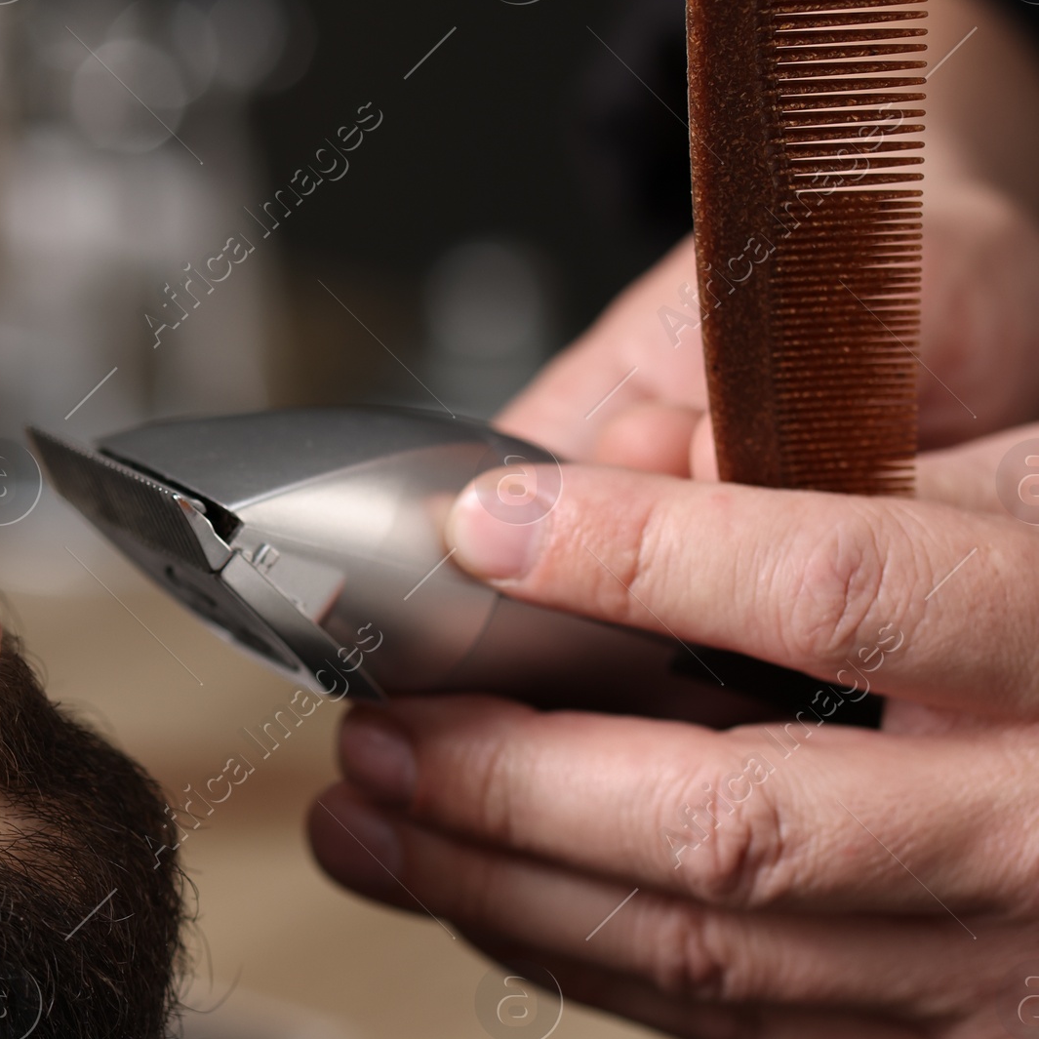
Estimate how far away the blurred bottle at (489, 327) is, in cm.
128.9
